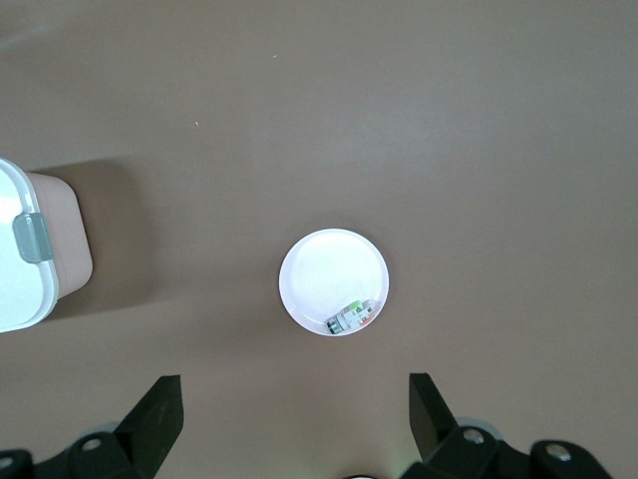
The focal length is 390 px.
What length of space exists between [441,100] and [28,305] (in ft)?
2.226

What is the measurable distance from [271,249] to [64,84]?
43.6cm

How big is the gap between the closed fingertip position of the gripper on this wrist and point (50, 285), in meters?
0.504

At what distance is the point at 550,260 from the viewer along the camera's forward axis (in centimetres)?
65.6

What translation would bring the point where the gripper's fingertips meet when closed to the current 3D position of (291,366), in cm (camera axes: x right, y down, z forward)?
(-4.2, 16.4, 52.3)

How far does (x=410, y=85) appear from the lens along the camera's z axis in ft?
2.039

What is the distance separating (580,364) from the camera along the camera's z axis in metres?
0.679

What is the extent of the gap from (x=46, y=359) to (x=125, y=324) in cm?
16.4

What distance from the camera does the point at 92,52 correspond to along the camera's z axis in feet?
2.039

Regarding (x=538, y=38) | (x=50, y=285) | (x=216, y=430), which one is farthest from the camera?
(x=216, y=430)

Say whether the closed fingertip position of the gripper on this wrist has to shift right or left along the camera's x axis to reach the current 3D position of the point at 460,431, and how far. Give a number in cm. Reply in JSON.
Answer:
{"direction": "right", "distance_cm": 5.0}

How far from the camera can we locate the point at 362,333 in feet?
2.219

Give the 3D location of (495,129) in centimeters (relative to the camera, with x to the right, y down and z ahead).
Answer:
(28.7, -18.3, 62.8)

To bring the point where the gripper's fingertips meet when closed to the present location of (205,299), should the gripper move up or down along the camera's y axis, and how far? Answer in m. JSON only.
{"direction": "down", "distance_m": 0.043}

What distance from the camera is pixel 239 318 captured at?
26.65 inches

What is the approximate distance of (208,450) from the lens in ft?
2.331

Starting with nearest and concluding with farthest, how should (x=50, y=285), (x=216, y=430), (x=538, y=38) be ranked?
1. (x=50, y=285)
2. (x=538, y=38)
3. (x=216, y=430)

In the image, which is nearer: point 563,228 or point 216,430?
point 563,228

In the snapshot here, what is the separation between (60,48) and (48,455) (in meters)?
0.725

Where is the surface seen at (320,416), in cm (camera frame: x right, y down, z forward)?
(-0.1, 31.9, 69.8)

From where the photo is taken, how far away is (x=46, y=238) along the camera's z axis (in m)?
0.514

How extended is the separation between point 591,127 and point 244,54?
1.896 feet

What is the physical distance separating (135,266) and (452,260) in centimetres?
54.7

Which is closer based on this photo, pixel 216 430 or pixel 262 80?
pixel 262 80

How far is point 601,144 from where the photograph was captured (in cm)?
62.9

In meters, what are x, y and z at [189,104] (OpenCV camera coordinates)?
(-0.215, -0.225, 0.630)

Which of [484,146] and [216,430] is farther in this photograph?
[216,430]
